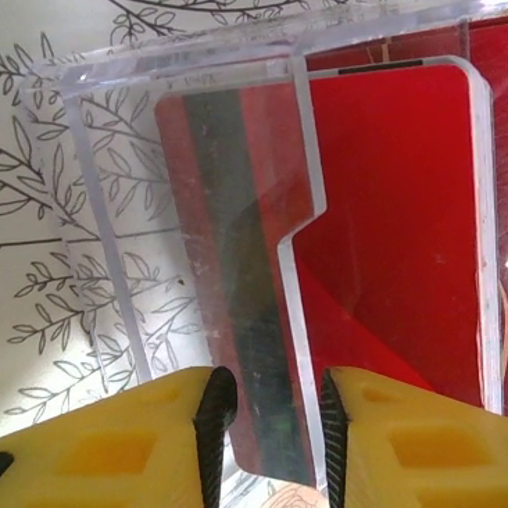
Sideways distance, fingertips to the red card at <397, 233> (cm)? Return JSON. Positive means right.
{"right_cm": 2.0}
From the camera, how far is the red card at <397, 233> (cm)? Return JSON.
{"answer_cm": 8.6}
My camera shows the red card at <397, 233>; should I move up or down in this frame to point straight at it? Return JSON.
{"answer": "up"}
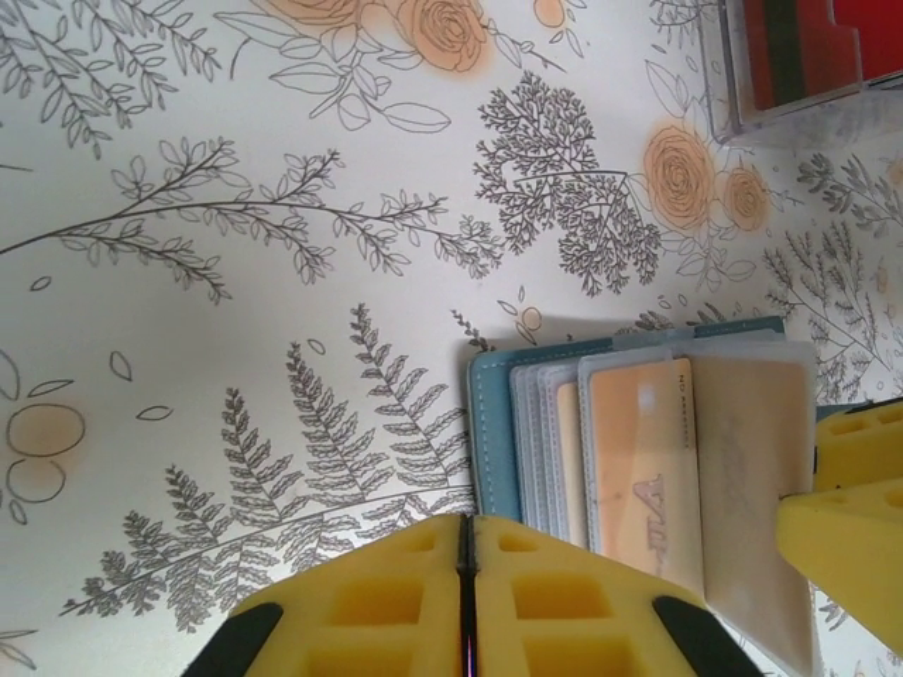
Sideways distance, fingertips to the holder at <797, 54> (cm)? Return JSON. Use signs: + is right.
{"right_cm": 12.8}
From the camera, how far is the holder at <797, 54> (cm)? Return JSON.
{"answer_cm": 20.8}
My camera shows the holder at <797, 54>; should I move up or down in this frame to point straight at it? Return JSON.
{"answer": "up"}
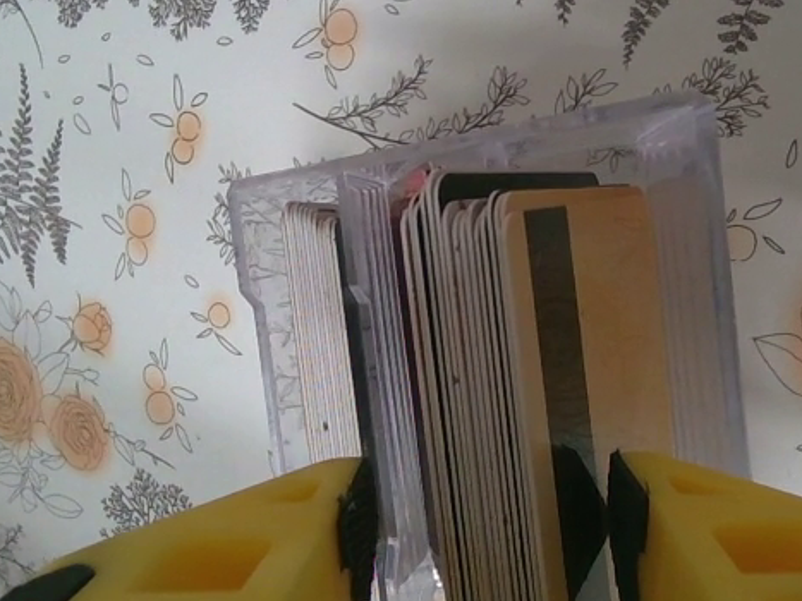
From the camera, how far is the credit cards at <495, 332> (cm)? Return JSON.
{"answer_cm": 9.0}
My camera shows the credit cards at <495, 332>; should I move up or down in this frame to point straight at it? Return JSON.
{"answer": "up"}
